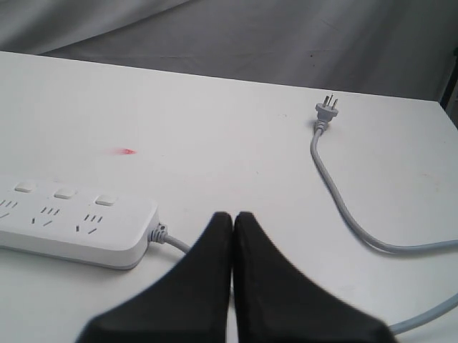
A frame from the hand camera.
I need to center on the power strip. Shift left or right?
Left.
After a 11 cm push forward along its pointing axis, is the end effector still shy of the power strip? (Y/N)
Y.
